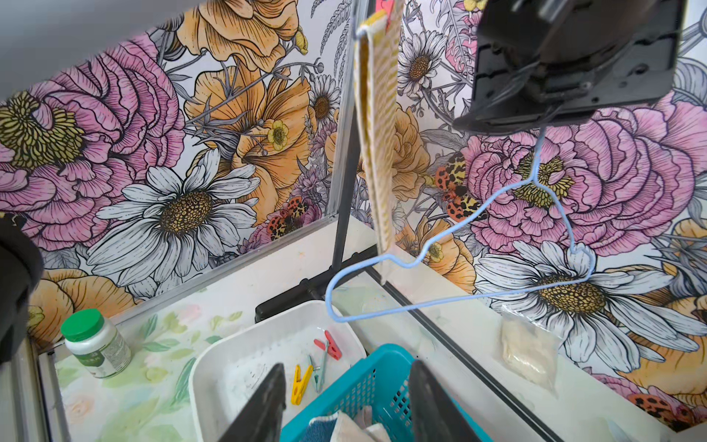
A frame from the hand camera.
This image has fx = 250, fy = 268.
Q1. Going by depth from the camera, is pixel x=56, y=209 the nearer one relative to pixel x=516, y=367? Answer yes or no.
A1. yes

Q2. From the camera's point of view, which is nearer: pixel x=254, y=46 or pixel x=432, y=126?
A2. pixel x=254, y=46

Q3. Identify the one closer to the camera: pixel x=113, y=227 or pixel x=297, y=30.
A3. pixel x=113, y=227

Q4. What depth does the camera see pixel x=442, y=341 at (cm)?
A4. 48.9 cm

